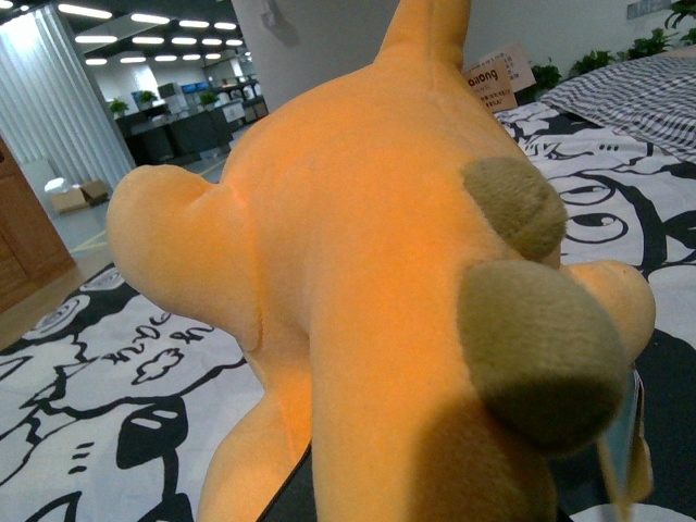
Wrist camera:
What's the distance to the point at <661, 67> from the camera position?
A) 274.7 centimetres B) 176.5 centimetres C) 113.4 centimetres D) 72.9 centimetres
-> C)
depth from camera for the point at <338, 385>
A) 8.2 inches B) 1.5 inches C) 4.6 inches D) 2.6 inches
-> D)
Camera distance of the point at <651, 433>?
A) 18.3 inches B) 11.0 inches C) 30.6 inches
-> B)
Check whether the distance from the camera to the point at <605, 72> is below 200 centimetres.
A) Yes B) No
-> A)
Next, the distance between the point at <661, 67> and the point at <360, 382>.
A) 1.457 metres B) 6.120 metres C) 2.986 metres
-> A)
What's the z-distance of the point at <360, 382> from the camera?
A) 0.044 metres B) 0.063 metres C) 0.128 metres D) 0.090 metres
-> B)
